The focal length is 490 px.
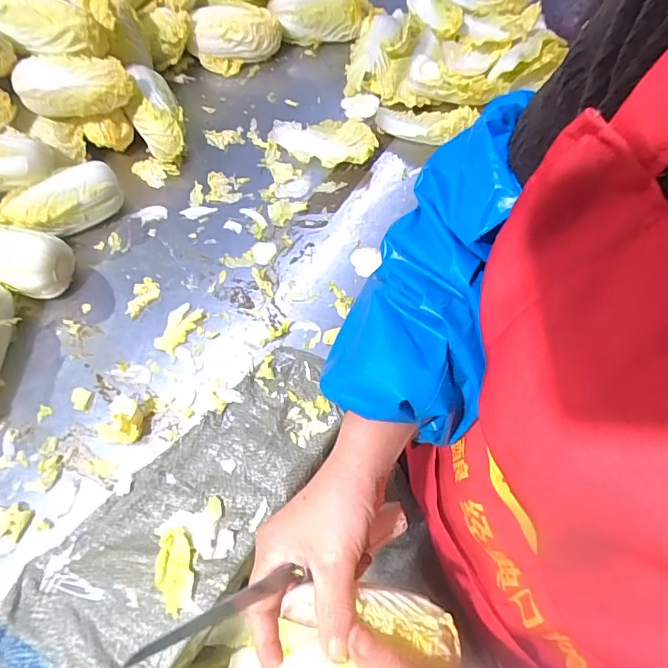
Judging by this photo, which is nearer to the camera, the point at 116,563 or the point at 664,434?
the point at 664,434

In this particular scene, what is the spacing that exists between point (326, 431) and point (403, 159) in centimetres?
38.3

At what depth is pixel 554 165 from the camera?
0.212m

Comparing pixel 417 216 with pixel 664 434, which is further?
pixel 417 216

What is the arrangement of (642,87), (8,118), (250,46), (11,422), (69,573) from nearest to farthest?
(642,87), (69,573), (11,422), (8,118), (250,46)

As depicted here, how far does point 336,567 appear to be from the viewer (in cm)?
30.3

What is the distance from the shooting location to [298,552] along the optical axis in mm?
315

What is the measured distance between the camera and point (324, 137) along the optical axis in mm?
648

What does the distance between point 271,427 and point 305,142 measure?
0.374 metres

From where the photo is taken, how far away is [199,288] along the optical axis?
0.573 metres

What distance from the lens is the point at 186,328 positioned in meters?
0.545

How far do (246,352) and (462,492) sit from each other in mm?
274

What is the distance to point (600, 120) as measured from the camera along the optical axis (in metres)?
0.185

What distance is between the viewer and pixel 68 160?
0.607 meters

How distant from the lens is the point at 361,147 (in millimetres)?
628

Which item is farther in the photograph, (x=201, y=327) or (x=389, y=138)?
(x=389, y=138)

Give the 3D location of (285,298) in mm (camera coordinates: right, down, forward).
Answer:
(-56, -41, 565)

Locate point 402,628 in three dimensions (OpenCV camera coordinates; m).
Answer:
(0.041, 0.175, 0.299)

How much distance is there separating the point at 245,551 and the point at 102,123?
52.6 centimetres

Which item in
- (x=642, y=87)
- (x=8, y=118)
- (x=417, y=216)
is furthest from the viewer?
(x=8, y=118)

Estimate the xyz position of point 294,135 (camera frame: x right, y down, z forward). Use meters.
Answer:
(-0.052, -0.260, 0.643)

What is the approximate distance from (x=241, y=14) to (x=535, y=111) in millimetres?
569

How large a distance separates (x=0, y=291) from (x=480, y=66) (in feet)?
2.184
